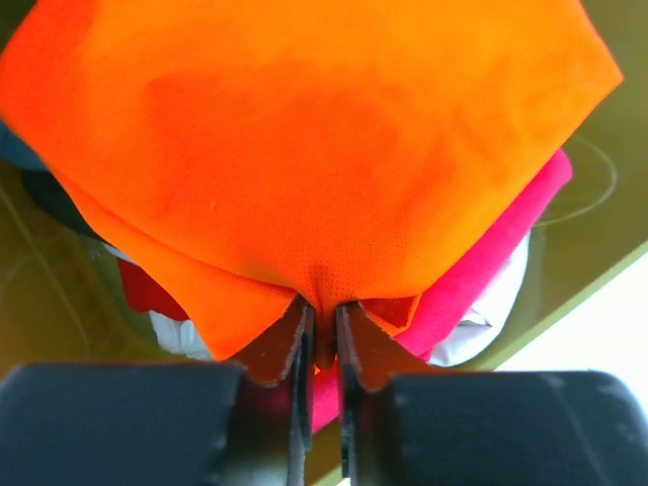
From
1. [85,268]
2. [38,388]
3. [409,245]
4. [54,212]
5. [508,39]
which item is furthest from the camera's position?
[85,268]

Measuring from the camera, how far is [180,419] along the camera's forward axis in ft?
0.104

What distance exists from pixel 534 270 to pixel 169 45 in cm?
22.8

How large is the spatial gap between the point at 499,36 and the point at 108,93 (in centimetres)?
16.4

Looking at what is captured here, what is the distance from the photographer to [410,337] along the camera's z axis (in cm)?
16.2

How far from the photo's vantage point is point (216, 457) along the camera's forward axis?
3.4cm

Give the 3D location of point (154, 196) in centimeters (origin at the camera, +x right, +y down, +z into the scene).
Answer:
(-6.3, -1.7, 14.2)

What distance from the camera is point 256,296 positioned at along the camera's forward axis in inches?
5.47

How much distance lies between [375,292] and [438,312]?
0.050 meters

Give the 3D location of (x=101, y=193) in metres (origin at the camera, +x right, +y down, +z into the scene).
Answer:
(-0.082, -0.018, 0.142)

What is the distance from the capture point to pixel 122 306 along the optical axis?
0.827ft

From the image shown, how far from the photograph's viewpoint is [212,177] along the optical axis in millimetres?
144

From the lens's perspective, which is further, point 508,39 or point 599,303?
point 599,303

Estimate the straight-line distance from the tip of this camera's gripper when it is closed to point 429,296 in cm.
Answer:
4.6

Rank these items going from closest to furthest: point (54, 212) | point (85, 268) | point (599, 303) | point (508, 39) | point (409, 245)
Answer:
point (409, 245) < point (508, 39) < point (54, 212) < point (85, 268) < point (599, 303)

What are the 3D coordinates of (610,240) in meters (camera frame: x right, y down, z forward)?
(0.171, -0.003, 0.240)

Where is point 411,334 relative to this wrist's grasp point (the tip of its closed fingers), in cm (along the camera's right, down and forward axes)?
(3.5, 1.8, 1.3)

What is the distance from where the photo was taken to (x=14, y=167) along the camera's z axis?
217mm

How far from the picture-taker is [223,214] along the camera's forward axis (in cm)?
13.9

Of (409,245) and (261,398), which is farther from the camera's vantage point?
(409,245)

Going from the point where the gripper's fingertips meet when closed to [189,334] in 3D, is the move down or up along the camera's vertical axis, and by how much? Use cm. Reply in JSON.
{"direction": "down", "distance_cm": 3.8}

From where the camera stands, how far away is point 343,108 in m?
0.154

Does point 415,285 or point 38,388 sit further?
point 415,285

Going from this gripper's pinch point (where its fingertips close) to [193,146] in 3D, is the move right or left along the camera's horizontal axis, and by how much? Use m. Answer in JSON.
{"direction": "left", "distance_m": 0.049}

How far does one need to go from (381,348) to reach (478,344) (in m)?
0.116

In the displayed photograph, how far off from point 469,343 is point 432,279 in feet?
0.189

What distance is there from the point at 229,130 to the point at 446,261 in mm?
94
